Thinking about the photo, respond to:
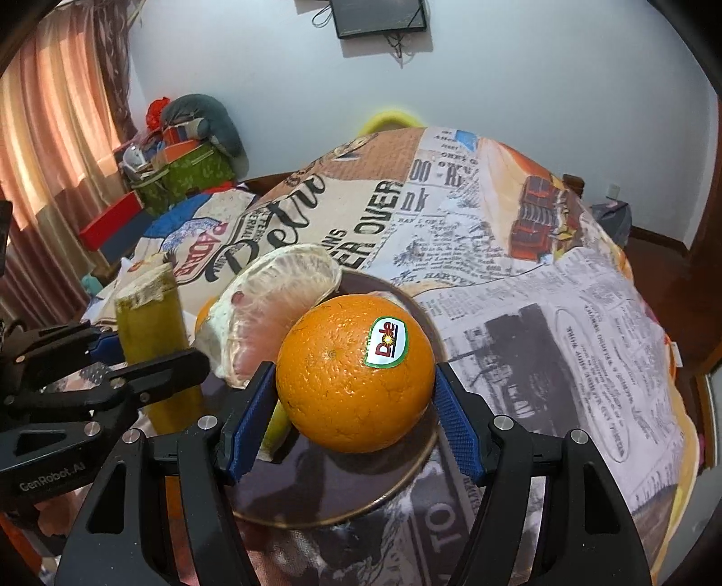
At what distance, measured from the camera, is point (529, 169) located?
38.9 centimetres

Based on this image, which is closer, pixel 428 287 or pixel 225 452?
pixel 225 452

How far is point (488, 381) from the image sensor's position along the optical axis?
15.5 cm

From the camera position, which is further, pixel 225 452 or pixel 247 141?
pixel 247 141

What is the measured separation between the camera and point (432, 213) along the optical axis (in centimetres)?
35.6

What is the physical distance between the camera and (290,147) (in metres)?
1.361

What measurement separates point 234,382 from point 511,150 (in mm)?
580

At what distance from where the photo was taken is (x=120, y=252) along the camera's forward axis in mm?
773

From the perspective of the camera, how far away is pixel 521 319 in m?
0.180

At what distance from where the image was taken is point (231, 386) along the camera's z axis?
13.5cm

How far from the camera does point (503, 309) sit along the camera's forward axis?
7.46 inches

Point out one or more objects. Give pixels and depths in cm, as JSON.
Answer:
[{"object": "dark plate", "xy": [361, 492], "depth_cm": 11.5}, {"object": "stickered orange", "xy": [355, 374], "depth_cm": 8.8}]

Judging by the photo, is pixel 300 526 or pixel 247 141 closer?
pixel 300 526

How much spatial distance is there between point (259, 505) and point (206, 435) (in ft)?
0.291

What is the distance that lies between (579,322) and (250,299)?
0.243 metres

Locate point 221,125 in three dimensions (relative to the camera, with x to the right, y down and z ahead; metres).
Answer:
(-0.730, -0.968, 1.209)

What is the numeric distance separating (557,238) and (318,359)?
12.21 inches

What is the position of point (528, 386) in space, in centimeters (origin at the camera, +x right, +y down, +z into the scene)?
(11.2, 5.6, 14.7)
